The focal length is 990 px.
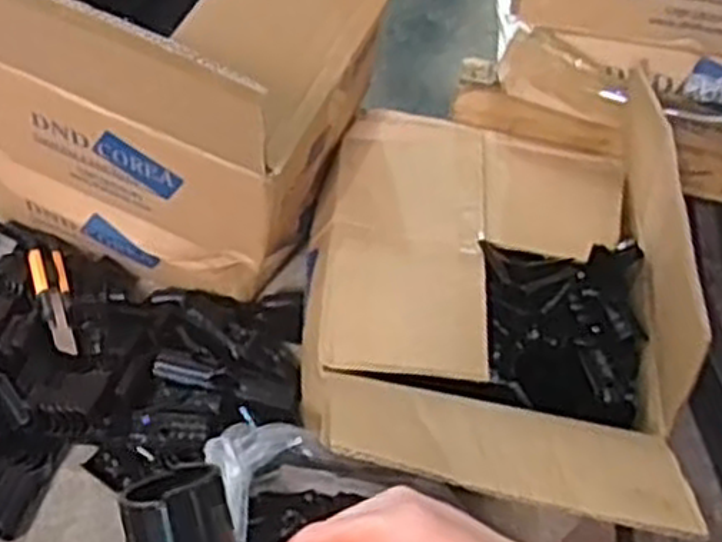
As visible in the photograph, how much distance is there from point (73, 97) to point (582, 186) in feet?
1.60

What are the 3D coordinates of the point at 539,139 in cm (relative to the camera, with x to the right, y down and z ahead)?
(18.1, -13.7, 104.2)

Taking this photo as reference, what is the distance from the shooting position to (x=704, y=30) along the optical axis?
854 mm

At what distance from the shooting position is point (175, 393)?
875mm

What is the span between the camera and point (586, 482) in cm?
71.6

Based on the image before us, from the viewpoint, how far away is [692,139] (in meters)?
0.99

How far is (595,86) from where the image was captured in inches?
36.65

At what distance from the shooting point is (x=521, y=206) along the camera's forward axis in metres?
0.95

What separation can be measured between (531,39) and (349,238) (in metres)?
0.26

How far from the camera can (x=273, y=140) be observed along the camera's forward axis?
0.79 m

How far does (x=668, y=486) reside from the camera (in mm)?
726

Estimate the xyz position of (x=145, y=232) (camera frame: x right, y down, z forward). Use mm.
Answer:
(-199, -36, 891)

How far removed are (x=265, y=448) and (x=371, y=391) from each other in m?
0.10

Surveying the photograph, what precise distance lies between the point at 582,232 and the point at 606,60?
155mm

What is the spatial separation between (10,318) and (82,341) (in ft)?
0.24

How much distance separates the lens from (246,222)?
825mm

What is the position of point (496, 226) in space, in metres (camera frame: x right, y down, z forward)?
(0.123, -0.042, 0.934)
